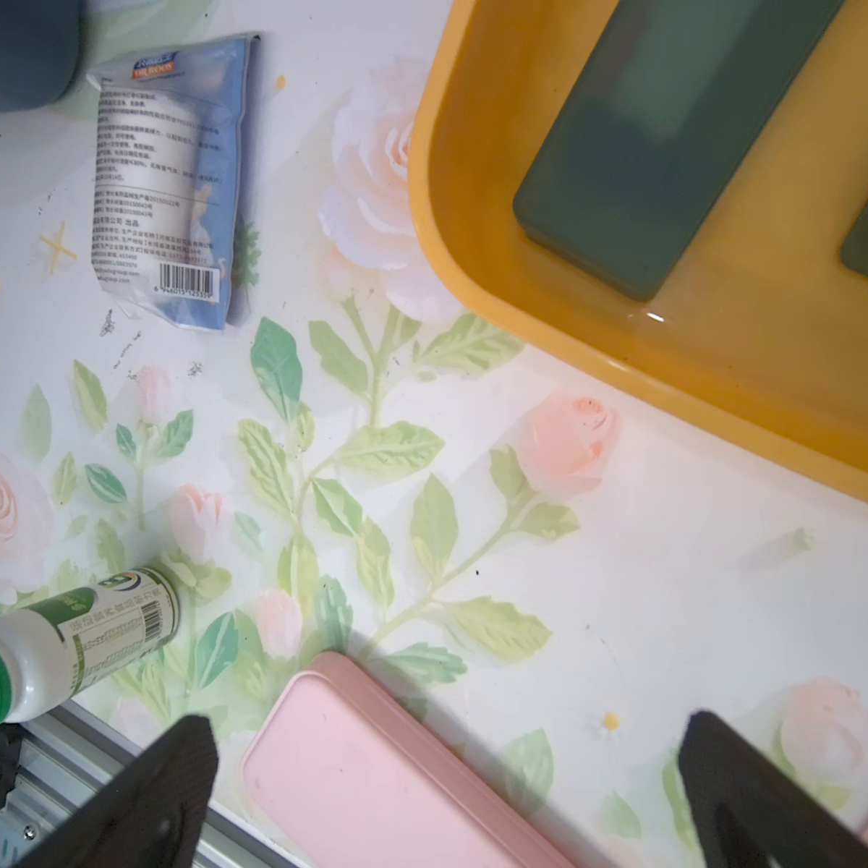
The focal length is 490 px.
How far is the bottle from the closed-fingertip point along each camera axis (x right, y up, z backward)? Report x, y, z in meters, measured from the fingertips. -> (-0.192, -0.037, -0.134)
